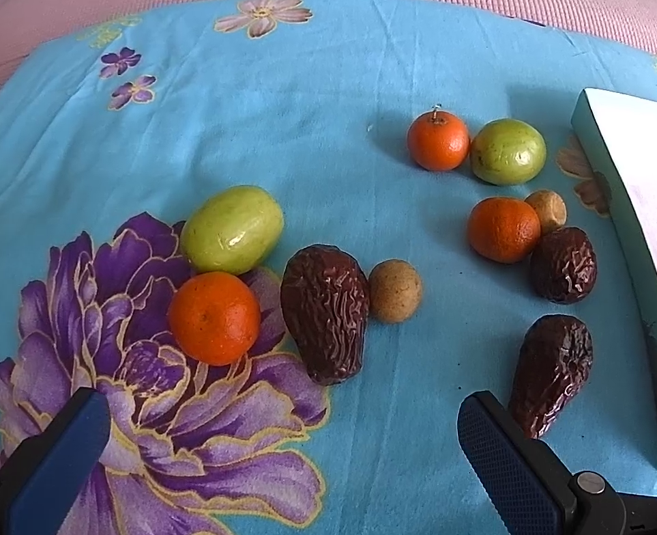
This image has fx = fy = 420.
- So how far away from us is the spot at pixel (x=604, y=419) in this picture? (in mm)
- 150 mm
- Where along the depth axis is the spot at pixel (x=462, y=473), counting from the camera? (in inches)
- 5.7 in
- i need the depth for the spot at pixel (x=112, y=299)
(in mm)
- 185 mm
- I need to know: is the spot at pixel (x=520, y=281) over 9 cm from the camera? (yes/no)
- yes
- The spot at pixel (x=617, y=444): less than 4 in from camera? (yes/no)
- no
